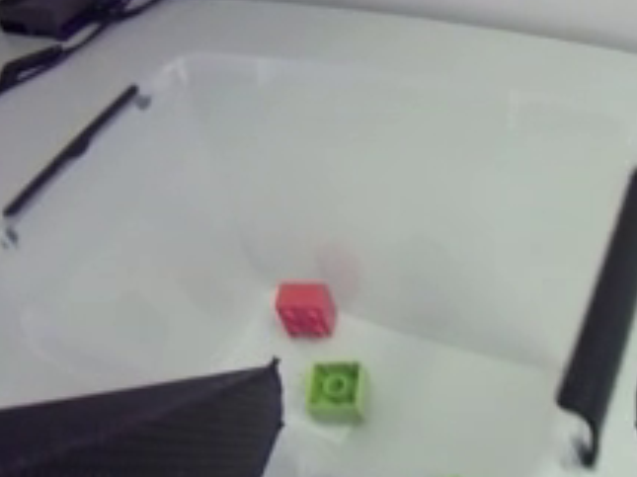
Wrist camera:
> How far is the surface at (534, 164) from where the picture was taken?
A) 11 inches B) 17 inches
A
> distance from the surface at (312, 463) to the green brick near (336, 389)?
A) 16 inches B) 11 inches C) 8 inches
C
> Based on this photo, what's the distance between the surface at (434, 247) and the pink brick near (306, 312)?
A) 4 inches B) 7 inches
A
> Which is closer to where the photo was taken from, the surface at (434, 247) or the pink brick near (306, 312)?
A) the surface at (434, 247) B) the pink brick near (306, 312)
A
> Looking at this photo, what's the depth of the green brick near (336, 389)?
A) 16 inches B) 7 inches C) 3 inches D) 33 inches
A
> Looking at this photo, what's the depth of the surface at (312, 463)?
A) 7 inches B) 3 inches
A
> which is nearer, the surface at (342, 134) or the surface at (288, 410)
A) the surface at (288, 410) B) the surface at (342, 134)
B
